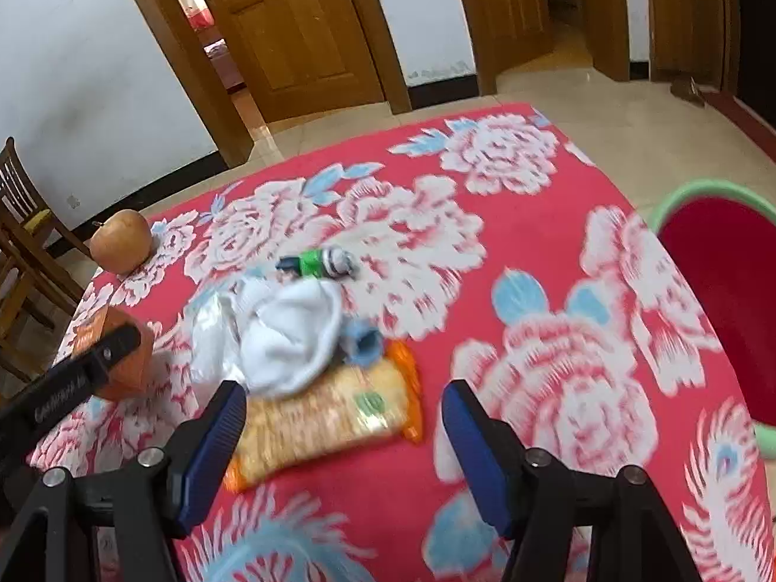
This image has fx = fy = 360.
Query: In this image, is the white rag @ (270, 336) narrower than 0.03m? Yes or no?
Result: No
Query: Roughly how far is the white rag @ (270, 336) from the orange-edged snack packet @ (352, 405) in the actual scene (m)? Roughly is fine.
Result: 0.05
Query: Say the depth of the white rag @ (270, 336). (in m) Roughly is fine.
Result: 0.16
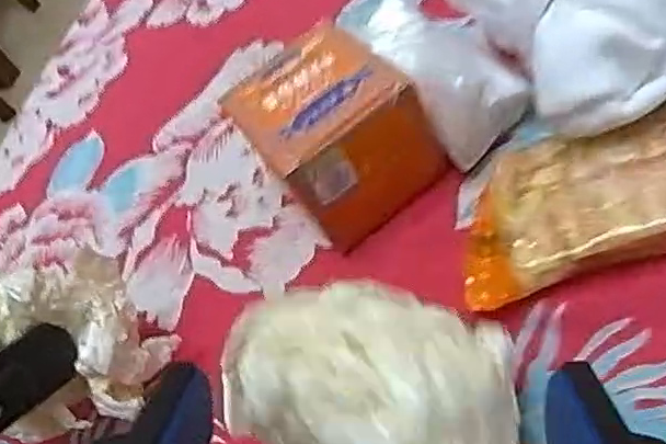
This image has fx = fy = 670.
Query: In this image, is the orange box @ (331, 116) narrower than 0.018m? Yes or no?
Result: No
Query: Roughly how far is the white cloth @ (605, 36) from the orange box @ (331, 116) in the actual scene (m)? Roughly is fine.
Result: 0.08
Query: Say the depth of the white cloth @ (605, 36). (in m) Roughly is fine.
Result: 0.16
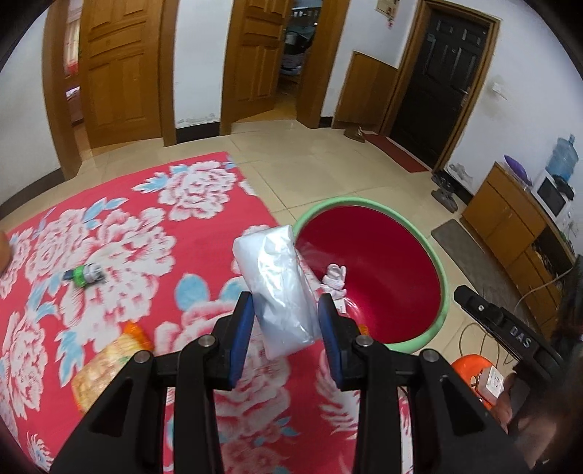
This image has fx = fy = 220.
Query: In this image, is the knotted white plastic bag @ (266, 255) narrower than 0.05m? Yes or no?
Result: Yes
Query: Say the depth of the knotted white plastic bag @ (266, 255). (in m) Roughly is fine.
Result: 0.12
